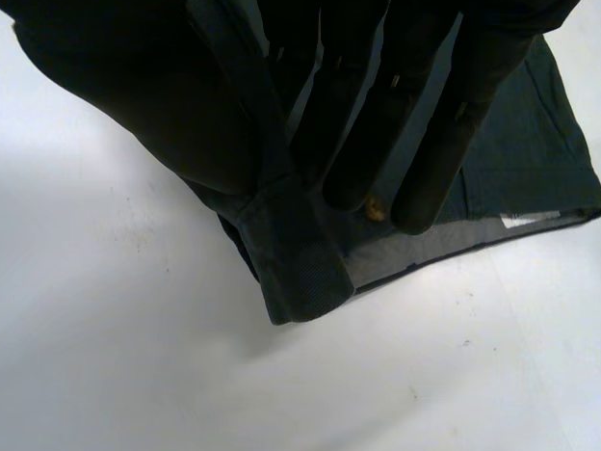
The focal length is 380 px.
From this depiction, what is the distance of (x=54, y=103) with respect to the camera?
0.21 m

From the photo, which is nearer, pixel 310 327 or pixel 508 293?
pixel 310 327

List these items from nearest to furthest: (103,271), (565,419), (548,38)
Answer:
1. (103,271)
2. (565,419)
3. (548,38)

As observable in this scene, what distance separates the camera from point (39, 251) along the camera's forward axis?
0.19m

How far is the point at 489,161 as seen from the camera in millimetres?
309

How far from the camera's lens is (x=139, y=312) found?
194 millimetres

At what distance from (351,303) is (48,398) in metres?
0.16

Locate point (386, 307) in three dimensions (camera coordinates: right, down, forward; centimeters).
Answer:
(5.5, 5.3, 24.5)

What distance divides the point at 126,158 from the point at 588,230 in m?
0.38

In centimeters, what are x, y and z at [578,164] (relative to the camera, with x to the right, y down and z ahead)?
(23.5, -5.2, 32.0)

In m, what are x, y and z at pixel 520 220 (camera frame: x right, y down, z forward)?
(0.177, -0.004, 0.305)

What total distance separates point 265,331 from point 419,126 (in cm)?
20.3

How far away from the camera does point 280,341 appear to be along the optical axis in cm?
21.5

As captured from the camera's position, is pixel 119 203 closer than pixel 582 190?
Yes

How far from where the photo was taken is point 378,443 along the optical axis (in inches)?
8.51

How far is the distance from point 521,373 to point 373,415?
0.12m

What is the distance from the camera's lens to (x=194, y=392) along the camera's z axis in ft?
0.63

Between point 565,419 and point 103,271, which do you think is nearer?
point 103,271

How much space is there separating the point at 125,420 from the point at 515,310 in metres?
0.27

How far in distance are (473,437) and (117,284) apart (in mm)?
232

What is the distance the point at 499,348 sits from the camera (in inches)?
10.48

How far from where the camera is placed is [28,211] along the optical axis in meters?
0.19

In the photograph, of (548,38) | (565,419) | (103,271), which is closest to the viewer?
(103,271)
